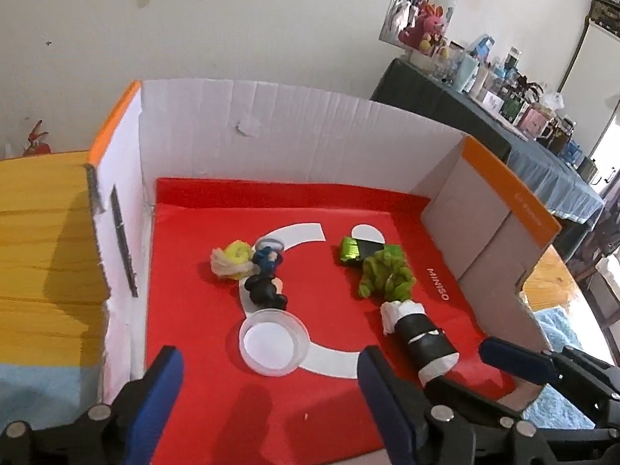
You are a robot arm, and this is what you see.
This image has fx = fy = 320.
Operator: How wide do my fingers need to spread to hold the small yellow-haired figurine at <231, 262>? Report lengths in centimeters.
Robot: 3.0 cm
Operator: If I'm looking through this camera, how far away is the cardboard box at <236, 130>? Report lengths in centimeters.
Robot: 20.9 cm
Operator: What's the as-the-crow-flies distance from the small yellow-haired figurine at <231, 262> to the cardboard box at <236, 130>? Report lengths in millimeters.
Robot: 95 mm
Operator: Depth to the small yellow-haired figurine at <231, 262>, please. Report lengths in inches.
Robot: 7.9 in
